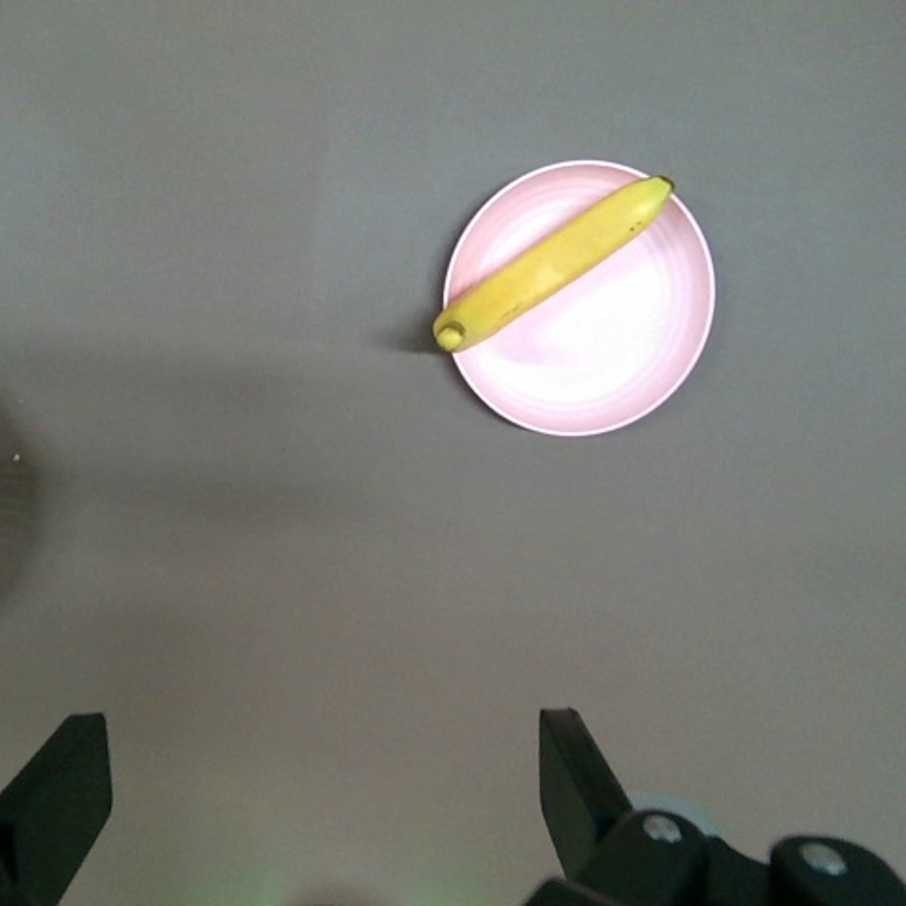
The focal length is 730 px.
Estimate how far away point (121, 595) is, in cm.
61.0
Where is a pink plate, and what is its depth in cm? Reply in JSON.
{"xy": [597, 357], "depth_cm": 55.5}
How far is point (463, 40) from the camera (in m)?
0.514
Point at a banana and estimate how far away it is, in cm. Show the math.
Pixel: (604, 227)
Opposite edges: (436, 341), (673, 183)
Size in pixels = sqrt((673 - 436)^2 + (341 - 183)^2) = 285 px
True size ≈ 19.2 cm
Depth = focal length * true size / size in pixels = 730 * 19.2 / 285 = 49.2 cm
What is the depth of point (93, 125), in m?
0.529
